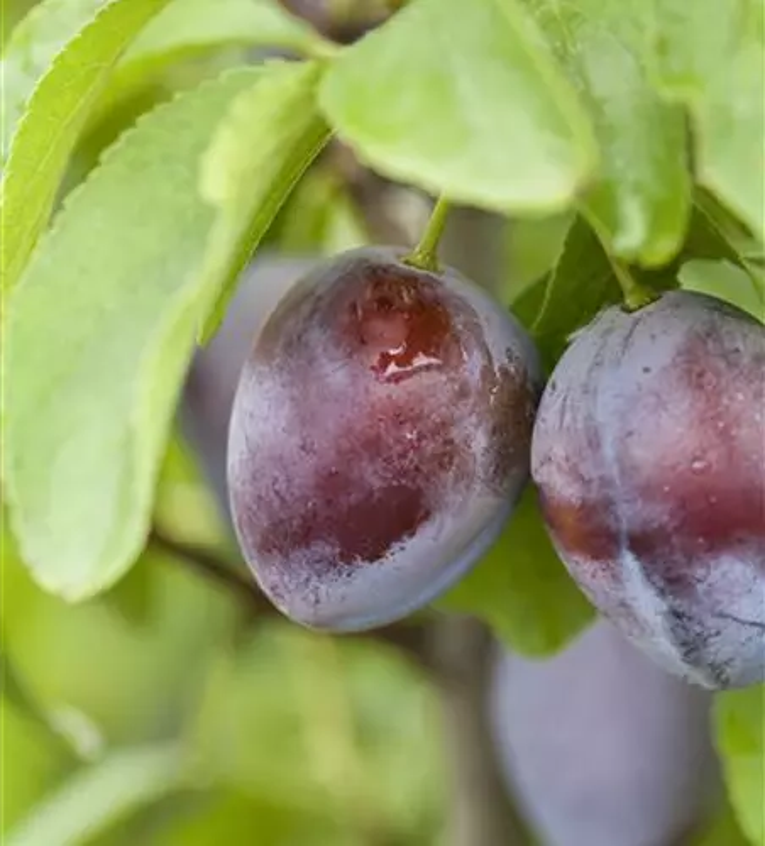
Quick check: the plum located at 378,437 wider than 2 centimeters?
Yes
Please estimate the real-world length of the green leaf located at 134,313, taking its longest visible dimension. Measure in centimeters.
Approximately 6.1 centimeters.
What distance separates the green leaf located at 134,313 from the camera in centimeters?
30.6 centimeters, roughly.
